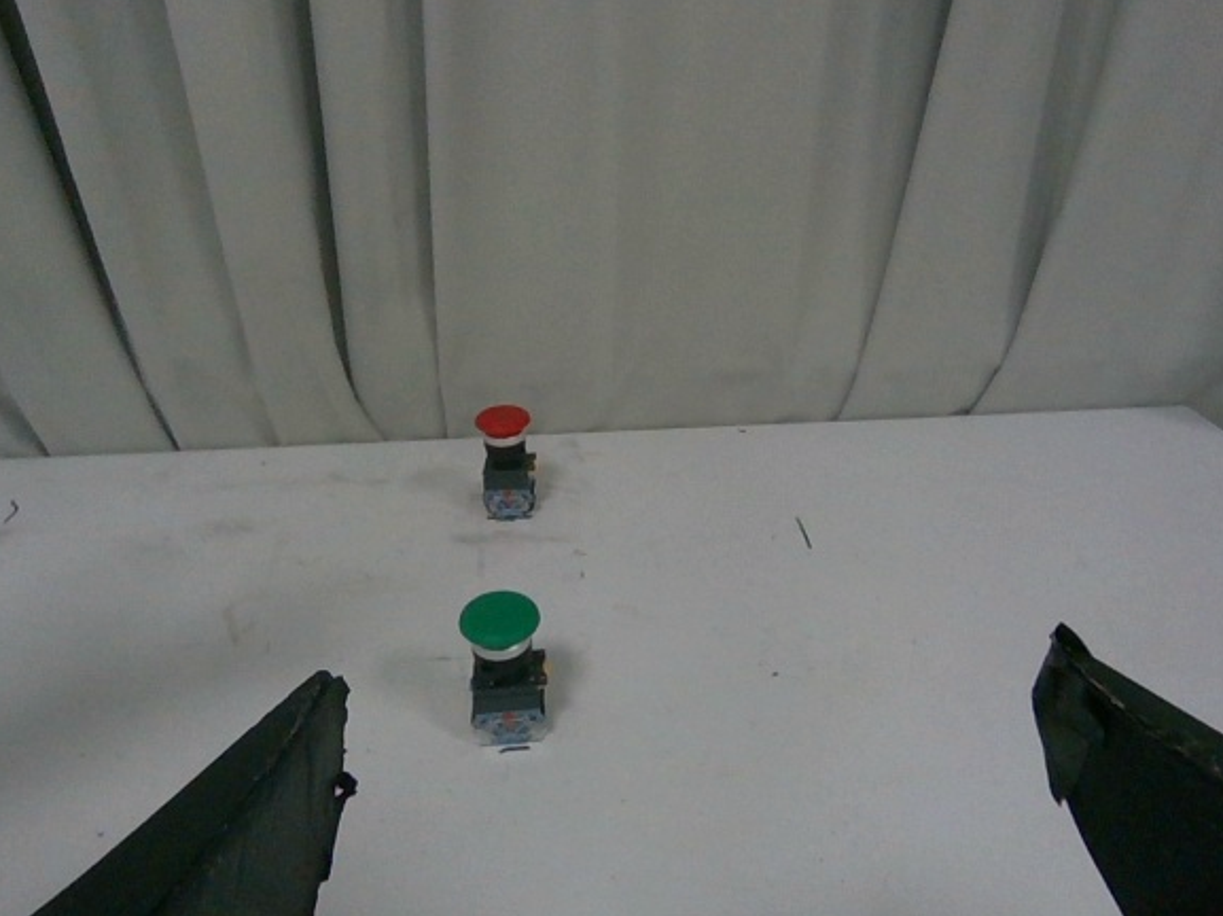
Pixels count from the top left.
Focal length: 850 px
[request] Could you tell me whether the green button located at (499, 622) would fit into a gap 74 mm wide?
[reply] yes
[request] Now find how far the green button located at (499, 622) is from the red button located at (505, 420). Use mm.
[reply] 216 mm
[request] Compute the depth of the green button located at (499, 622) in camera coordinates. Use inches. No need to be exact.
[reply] 16 in
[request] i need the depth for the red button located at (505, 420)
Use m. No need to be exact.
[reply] 0.58 m
